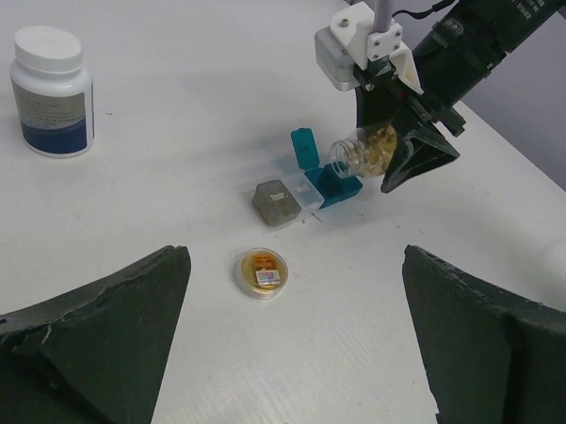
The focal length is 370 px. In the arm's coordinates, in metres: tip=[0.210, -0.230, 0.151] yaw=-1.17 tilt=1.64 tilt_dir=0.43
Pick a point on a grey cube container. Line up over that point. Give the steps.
Grey cube container: at (276, 204)
Going straight down, the gripper lands at: (218, 369)
Error right in the image: about 0.023 m
Error up in the image: about 0.134 m
Image right, in the arm's axes = (cos(yaw), sin(yaw)) = (cos(-1.17), sin(-1.17)) = (0.390, -0.921)
Image up, in the arm's axes = (-sin(yaw), cos(yaw)) = (0.921, 0.390)
Move = error right * image right + error up * image up = 0.023 * (0.390, -0.921) + 0.134 * (0.921, 0.390) = (0.132, 0.031) m
Goal = tip + move = (0.210, -0.230) + (0.132, 0.031) = (0.342, -0.199) m
Length of the move = sqrt(0.132^2 + 0.031^2) = 0.136 m
Lined up already (within 0.02 m)? 0.136 >= 0.02, so no
